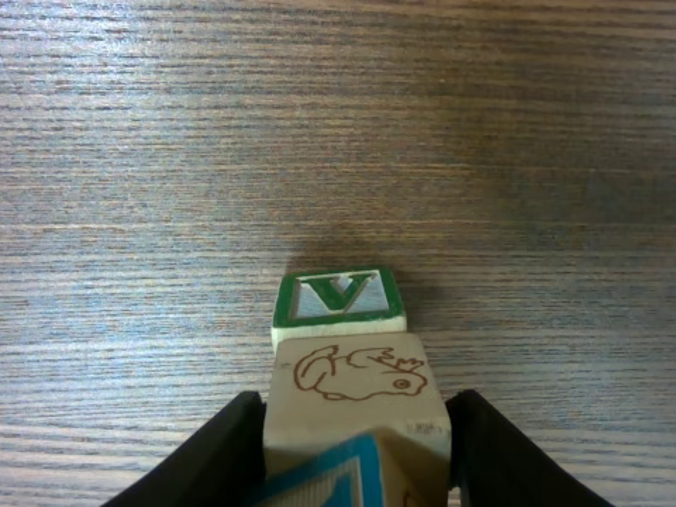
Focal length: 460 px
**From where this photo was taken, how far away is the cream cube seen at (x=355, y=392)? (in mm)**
84 mm.

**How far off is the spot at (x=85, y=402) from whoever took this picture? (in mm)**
142 mm.

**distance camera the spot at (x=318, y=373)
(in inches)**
3.6 in.

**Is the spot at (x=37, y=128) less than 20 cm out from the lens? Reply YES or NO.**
YES.

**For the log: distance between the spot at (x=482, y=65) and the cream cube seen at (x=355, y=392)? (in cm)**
8.2 cm.

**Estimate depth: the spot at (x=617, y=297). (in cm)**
13.3 cm.

